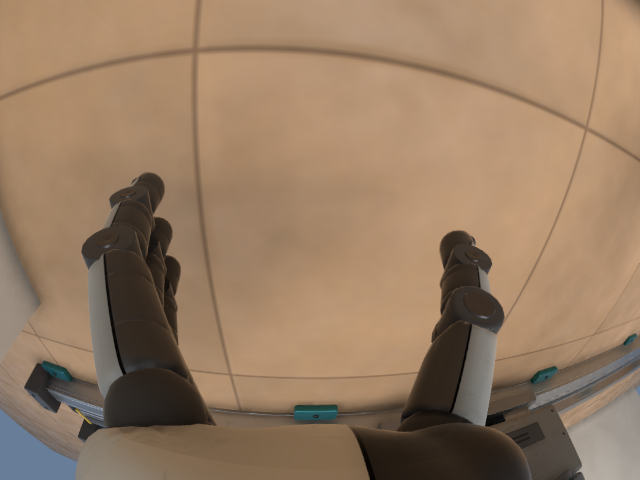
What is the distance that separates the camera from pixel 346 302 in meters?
0.252

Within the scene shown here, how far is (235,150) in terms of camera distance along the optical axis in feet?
0.581

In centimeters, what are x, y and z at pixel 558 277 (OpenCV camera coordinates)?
(28.4, 4.5, 26.5)

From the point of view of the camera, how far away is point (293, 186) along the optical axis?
193 millimetres

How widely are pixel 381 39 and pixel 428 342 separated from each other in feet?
0.953

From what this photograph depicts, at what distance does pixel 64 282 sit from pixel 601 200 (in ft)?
1.924

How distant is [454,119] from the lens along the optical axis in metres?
0.173

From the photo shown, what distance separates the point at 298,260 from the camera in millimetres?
225

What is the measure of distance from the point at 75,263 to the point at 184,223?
0.141 metres

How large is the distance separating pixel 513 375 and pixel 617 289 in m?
0.241

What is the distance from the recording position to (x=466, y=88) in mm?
161

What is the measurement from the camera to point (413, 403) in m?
0.064

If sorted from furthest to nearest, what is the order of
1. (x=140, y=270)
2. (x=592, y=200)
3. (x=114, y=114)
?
(x=592, y=200), (x=114, y=114), (x=140, y=270)

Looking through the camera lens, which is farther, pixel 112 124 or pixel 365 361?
pixel 365 361

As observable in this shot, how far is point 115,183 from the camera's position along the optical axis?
17.9cm

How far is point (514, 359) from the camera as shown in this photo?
350 millimetres

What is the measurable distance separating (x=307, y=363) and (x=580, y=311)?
41.6cm

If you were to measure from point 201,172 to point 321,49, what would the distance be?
111mm

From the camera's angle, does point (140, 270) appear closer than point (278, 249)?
Yes

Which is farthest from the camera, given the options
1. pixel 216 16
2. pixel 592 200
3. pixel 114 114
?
pixel 592 200

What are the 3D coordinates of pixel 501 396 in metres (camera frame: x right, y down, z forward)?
(0.312, 0.269, 0.384)

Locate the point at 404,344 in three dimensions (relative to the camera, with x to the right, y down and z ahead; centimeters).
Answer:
(9.1, 11.3, 29.2)
